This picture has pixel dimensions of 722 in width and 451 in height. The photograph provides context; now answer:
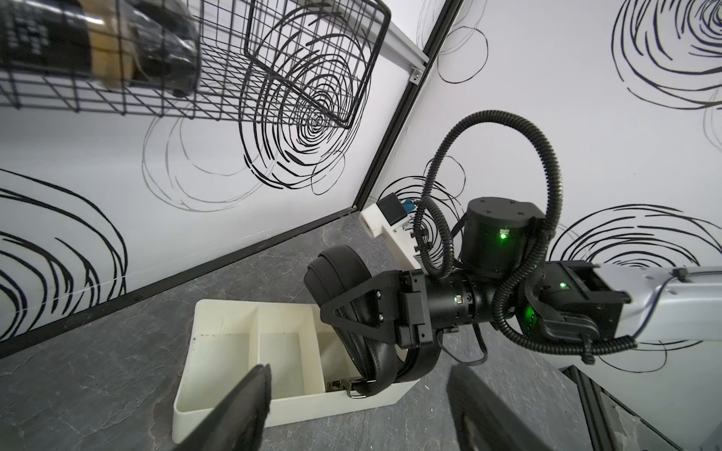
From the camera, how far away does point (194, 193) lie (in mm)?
378

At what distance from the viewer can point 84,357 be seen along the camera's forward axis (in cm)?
27.6

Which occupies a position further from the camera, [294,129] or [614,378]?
[614,378]

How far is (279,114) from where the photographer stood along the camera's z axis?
16.29 inches

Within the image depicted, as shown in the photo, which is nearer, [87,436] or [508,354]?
[87,436]

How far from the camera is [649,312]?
22.7cm

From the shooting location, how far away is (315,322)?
0.388 meters

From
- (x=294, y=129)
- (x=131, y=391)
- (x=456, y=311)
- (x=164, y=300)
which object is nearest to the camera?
(x=456, y=311)

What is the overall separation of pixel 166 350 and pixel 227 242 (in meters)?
0.203

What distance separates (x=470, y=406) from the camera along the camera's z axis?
0.246 ft

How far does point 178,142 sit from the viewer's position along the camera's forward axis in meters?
0.323

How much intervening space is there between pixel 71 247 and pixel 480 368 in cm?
66.9

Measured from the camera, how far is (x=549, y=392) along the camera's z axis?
1.789 feet

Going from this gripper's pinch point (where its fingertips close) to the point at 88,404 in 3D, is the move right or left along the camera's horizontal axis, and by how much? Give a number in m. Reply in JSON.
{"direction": "left", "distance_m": 0.271}

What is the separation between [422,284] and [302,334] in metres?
0.231

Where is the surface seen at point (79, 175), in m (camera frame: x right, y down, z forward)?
(-0.293, -0.052, 0.264)

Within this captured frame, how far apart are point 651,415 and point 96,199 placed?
112.8 cm

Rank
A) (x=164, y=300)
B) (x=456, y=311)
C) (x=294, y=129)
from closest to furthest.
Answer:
(x=456, y=311) < (x=164, y=300) < (x=294, y=129)

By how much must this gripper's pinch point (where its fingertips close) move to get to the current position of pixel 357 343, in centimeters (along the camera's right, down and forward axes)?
(-0.2, 6.6, 17.6)

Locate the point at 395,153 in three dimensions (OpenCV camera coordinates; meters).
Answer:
(0.112, -0.208, 0.760)

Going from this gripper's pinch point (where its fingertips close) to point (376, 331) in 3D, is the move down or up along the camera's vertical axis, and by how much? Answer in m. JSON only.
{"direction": "down", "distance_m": 0.046}

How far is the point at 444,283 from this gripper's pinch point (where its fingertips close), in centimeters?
17.2

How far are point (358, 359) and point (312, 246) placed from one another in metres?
0.335

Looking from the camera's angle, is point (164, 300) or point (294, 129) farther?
point (294, 129)

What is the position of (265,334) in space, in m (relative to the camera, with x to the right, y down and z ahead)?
(-0.139, 0.149, 0.376)

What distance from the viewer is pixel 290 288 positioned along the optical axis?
18.34 inches

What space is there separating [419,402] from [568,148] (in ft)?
1.919
